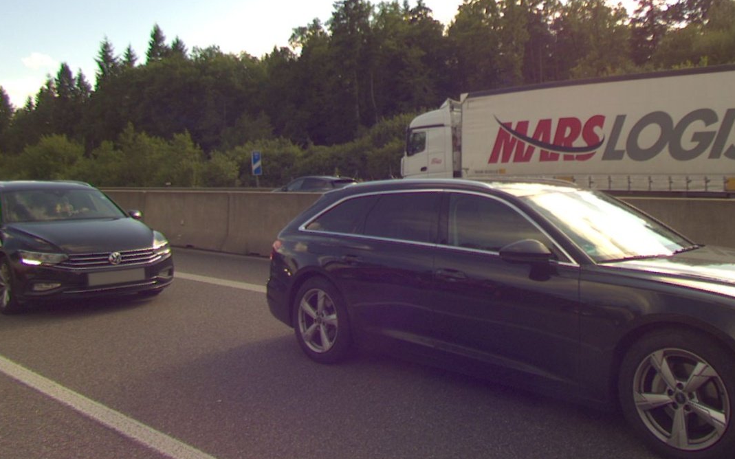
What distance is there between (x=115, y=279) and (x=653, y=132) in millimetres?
14886

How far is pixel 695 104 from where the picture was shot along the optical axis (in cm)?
1705

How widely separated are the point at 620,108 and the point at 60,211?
14.7m

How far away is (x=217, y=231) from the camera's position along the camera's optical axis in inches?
559

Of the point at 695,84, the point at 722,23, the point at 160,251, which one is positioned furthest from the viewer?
the point at 722,23

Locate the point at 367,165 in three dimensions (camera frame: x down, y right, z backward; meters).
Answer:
(-5.02, 0.10, -54.53)

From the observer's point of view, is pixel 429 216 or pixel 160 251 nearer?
pixel 429 216

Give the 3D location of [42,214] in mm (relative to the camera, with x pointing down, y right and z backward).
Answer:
(-239, -4853, -10713)

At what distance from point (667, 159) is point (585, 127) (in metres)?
2.54

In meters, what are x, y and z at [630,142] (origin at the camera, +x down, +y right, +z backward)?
(-2.34, 7.30, -18.40)

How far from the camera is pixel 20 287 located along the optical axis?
295 inches

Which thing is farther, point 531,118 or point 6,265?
point 531,118

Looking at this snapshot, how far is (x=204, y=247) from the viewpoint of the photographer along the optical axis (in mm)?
14277

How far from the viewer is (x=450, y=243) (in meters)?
4.64

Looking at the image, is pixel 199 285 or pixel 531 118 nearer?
pixel 199 285

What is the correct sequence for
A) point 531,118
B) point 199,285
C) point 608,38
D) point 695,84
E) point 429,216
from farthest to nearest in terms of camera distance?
point 608,38 → point 531,118 → point 695,84 → point 199,285 → point 429,216

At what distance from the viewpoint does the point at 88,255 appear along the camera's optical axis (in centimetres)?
781

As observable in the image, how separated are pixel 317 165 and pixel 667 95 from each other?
39.9 meters

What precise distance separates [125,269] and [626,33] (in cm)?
6635

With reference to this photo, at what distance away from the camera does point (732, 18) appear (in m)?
59.4

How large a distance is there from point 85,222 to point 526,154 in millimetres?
15265

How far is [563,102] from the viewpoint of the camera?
64.8 feet

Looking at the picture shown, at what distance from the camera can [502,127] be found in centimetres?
2139
